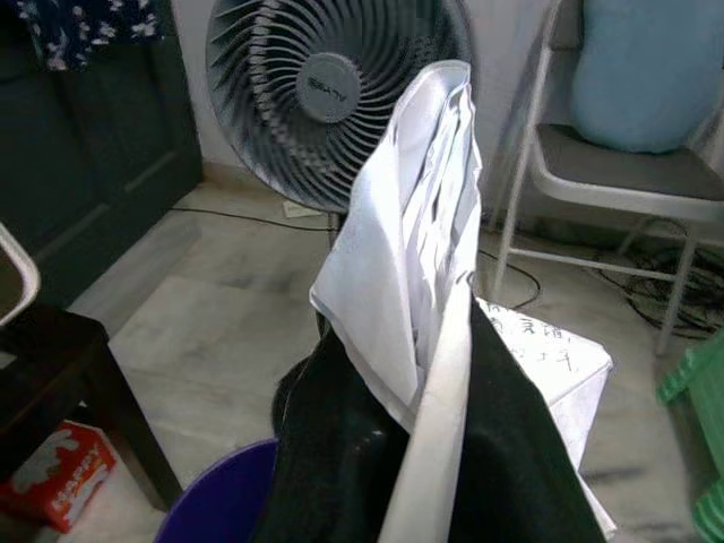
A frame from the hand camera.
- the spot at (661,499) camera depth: 822 mm
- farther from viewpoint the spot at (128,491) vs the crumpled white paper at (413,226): the spot at (128,491)
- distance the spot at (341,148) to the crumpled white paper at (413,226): 396 mm
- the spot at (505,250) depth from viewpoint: 1082 mm
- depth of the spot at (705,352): 871 mm
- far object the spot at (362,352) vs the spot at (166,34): the spot at (166,34)
